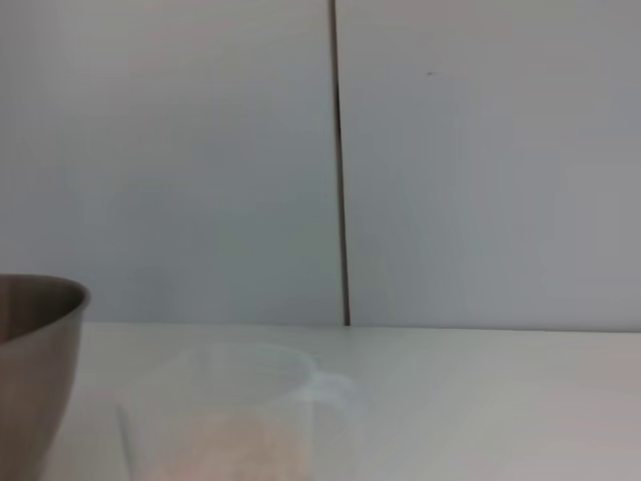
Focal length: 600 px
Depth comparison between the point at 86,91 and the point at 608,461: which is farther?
the point at 86,91
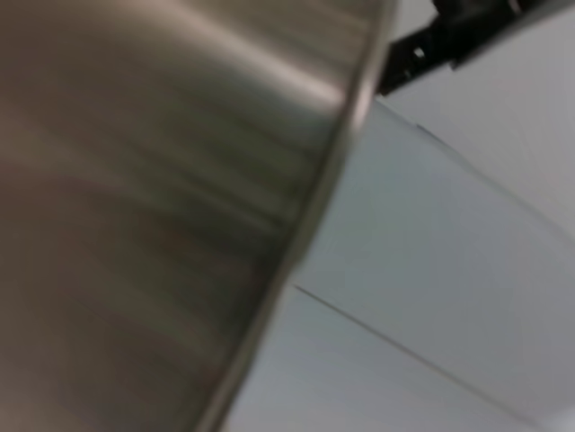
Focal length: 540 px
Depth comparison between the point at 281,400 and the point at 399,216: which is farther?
the point at 399,216
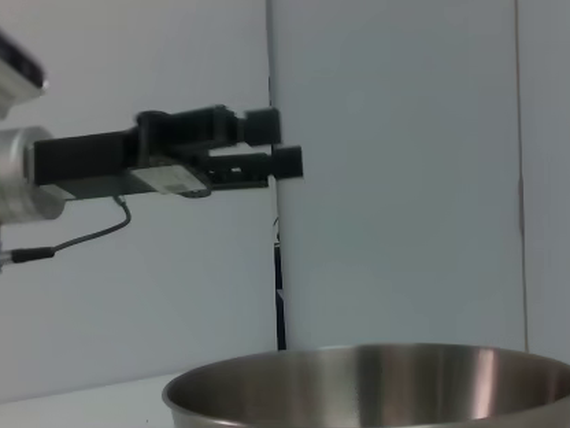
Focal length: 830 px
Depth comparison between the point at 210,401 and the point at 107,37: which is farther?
the point at 107,37
